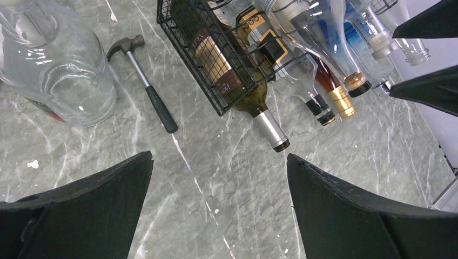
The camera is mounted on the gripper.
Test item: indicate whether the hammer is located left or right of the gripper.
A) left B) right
A)

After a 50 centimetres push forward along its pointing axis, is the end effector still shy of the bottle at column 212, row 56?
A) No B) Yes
A)

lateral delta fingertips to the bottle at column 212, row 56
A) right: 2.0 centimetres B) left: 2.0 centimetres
B)

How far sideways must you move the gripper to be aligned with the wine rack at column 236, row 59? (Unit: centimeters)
right: 1.5 centimetres

